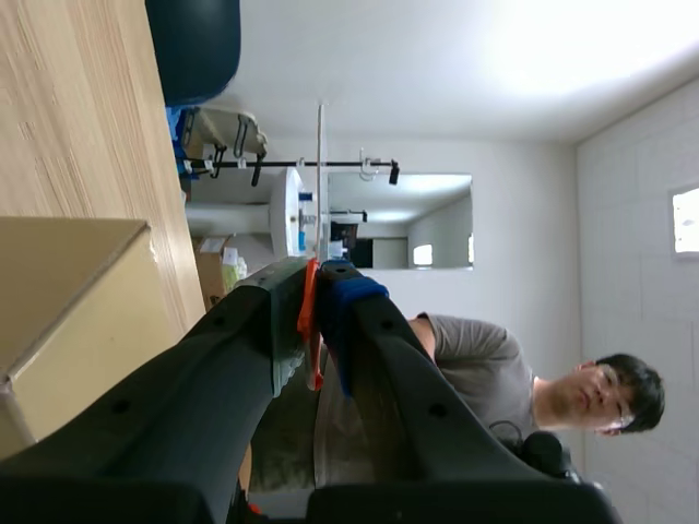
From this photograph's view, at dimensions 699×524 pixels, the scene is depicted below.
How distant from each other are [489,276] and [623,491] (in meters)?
1.29

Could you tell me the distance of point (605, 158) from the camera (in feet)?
7.48

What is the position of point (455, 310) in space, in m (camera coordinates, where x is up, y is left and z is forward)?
(-0.301, -0.591, 2.531)

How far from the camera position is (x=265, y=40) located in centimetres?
151.3

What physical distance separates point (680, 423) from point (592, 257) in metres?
0.93

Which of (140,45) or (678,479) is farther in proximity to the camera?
(678,479)

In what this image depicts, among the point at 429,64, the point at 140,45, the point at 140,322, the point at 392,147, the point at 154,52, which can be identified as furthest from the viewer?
the point at 392,147

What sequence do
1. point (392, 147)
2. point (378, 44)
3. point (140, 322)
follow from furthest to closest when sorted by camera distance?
point (392, 147), point (378, 44), point (140, 322)

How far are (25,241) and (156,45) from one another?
39.9 cm

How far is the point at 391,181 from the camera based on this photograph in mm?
1885

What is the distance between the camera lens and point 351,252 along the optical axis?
2.74 m

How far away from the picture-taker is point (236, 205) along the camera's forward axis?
2.36m

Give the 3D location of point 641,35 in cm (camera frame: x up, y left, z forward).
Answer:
(77.9, -99.1, 146.2)

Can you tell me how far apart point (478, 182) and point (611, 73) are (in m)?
0.92

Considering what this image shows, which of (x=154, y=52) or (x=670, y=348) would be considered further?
(x=670, y=348)

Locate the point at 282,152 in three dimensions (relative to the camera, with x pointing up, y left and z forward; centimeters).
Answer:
(62.5, 42.8, 248.7)

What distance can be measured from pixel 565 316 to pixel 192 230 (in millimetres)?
2184

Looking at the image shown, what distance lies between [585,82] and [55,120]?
79.74 inches

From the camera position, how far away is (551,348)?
2518mm

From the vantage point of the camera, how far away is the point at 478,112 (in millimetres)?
2126

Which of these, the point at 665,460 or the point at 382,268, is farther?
the point at 382,268

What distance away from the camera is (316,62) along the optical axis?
5.469ft

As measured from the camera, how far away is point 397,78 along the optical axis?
1.79 m
